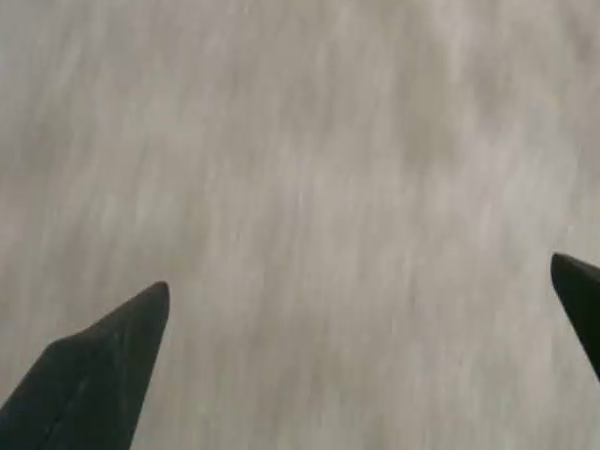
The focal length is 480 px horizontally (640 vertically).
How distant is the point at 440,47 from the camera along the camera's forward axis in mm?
406

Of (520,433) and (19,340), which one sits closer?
(19,340)

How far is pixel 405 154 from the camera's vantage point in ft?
1.126

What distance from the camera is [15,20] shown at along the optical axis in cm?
26.1

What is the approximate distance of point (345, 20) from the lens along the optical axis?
36.9 centimetres

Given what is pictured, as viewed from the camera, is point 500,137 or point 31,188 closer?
point 31,188

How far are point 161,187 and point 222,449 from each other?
107 millimetres

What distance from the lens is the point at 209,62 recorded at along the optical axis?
302mm

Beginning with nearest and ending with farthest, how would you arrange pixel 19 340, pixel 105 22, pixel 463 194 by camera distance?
pixel 19 340
pixel 105 22
pixel 463 194

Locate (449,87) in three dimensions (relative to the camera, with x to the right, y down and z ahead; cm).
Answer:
(12.3, -8.5, 39.1)

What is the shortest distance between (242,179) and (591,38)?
1.516 feet

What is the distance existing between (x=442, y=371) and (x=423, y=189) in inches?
3.88

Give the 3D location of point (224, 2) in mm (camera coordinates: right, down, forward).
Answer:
(-50, -112, 326)

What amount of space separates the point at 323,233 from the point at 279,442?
96mm

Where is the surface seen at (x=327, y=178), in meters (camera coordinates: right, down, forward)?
(0.018, -0.022, 0.308)

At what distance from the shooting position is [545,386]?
320 millimetres

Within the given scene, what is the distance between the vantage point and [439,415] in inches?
10.99

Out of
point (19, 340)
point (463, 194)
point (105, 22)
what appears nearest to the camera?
point (19, 340)

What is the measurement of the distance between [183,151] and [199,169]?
1.1 cm

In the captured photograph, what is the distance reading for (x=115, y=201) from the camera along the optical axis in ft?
0.816

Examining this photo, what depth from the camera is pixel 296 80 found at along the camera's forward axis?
327 mm

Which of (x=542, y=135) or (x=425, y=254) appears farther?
(x=542, y=135)

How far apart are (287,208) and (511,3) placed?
33.7 centimetres
